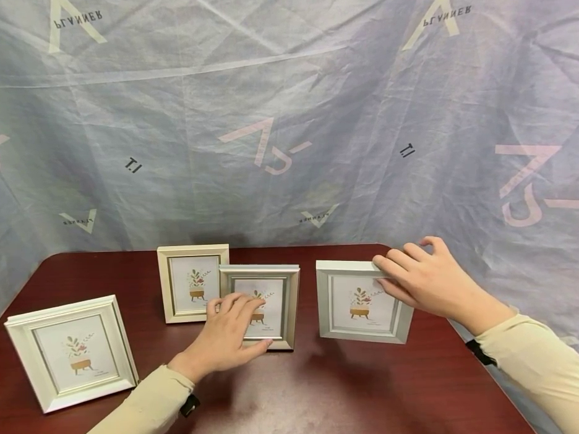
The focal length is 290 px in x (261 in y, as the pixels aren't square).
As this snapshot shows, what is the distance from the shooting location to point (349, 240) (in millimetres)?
938

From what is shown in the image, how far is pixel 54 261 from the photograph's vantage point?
0.721 meters

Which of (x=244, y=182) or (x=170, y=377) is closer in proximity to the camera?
(x=170, y=377)

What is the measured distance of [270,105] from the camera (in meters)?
0.556

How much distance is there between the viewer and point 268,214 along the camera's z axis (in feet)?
2.521

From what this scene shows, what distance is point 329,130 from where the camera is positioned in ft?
2.092

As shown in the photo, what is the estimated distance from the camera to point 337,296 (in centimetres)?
49.3

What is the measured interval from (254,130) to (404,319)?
452 mm

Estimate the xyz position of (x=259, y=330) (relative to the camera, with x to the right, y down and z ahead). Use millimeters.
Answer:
(-60, 253, 584)

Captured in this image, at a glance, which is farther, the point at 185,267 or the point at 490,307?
the point at 185,267

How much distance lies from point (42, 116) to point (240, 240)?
0.549 m

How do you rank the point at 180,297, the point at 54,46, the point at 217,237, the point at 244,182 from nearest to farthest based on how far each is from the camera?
the point at 54,46 < the point at 180,297 < the point at 244,182 < the point at 217,237

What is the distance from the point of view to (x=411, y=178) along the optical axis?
789 millimetres

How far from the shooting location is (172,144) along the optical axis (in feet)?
1.859

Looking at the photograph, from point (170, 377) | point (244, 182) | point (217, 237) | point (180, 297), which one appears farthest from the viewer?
point (217, 237)

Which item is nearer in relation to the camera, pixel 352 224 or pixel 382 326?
pixel 382 326

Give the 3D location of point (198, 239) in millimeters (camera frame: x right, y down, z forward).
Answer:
(-254, 68, 791)

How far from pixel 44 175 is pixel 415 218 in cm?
93.4

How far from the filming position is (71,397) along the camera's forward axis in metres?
0.446

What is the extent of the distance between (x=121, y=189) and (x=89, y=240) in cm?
25.7

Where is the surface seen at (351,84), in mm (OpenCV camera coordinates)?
(114, -275, 574)

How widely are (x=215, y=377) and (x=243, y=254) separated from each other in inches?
15.11

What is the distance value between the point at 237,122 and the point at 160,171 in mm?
207
